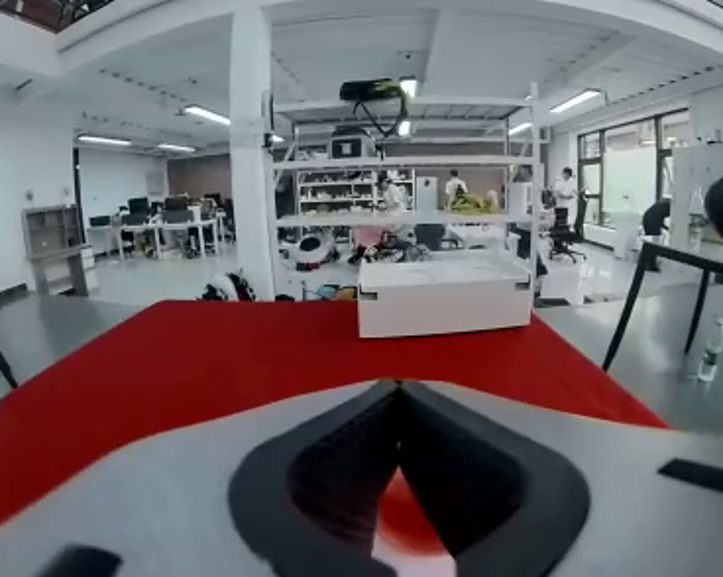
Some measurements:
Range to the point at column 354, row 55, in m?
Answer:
2.873 m
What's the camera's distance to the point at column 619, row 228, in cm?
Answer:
394.5 cm
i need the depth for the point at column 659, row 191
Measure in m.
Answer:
3.450 m
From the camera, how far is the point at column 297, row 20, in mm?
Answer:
2097 mm
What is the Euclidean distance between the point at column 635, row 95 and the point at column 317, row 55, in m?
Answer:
5.284 m
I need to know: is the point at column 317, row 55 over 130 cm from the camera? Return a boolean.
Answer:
true
